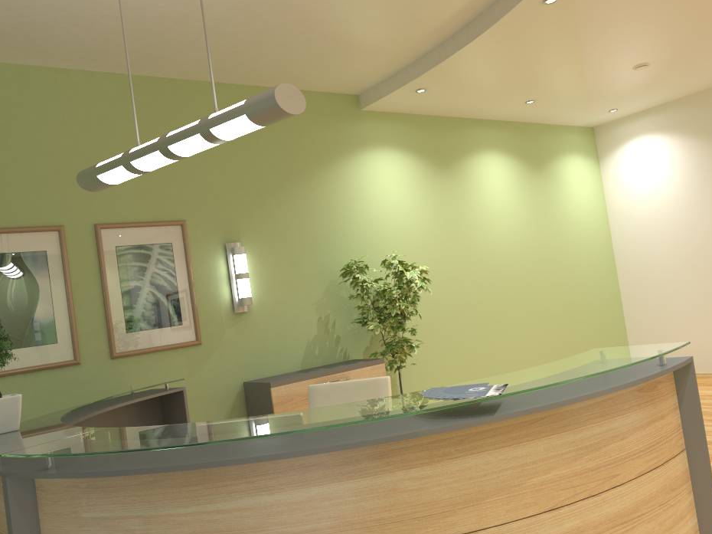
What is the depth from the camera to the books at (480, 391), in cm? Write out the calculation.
Edge pixels: (460, 385), (507, 383)
Real span parallel to the image plane ≈ 15.3 cm
Span in the image = √((507 − 460)² + (385 − 383)²) = 47 px
Focal length ≈ 680 px
Depth = focal length × real span / span in the image = 680 × 15.3 / 47 = 221.4 cm
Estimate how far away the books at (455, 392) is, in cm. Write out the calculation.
Edge pixels: (422, 395), (486, 390)
Real span parallel to the image plane ≈ 21.3 cm
Span in the image = √((486 − 422)² + (395 − 390)²) = 64 px
Depth = focal length × real span / span in the image = 680 × 21.3 / 64 = 226.3 cm
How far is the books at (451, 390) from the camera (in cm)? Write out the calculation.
Edge pixels: (422, 395), (489, 389)
Real span parallel to the image plane ≈ 22.9 cm
Span in the image = √((489 − 422)² + (395 − 389)²) = 67 px
Depth = focal length × real span / span in the image = 680 × 22.9 / 67 = 232.4 cm
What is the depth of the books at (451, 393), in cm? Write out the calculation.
Edge pixels: (422, 395), (476, 391)
Real span parallel to the image plane ≈ 17.8 cm
Span in the image = √((476 − 422)² + (395 − 391)²) = 54 px
Depth = focal length × real span / span in the image = 680 × 17.8 / 54 = 224.1 cm
